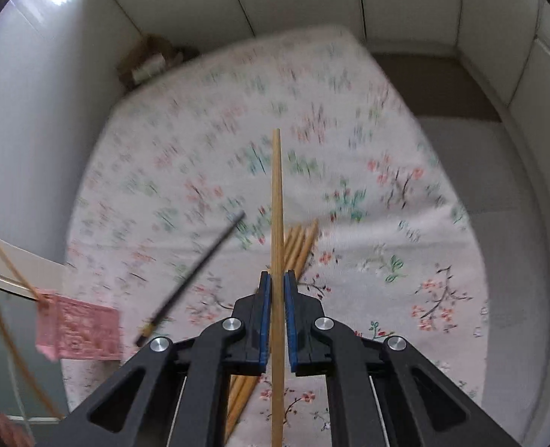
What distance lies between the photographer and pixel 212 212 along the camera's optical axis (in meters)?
0.24

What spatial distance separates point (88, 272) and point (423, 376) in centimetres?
41.3

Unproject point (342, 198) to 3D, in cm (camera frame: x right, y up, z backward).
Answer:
(6.2, 2.3, -20.6)

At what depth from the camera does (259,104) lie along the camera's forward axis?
11.04 inches

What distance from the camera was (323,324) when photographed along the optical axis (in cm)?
7.5

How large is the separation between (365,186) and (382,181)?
18 millimetres

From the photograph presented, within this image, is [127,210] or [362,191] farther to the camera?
[127,210]

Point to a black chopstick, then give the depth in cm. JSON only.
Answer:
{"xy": [193, 273], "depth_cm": 22.3}

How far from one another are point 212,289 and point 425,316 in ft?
0.63

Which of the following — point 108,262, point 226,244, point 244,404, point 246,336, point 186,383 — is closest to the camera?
point 186,383

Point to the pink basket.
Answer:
(78, 332)

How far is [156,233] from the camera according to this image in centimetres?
25.7

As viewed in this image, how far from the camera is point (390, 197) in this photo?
191 mm

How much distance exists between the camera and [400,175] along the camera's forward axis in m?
0.19

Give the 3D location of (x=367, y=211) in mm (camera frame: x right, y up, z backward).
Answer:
(81, 11, -195)

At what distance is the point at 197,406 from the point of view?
0.04 meters

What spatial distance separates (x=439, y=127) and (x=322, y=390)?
711 millimetres

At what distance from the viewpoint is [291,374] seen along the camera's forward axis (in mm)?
162

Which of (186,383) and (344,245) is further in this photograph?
(344,245)
